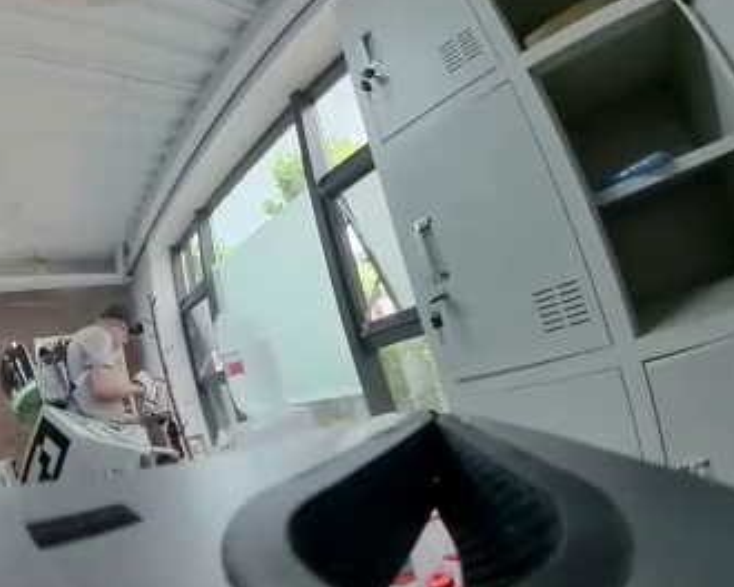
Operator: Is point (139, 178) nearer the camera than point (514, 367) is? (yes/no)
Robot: no
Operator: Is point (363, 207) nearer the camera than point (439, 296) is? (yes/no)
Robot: no
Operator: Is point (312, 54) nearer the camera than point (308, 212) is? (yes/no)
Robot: yes
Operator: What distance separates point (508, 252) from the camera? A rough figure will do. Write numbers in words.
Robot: forty-six centimetres
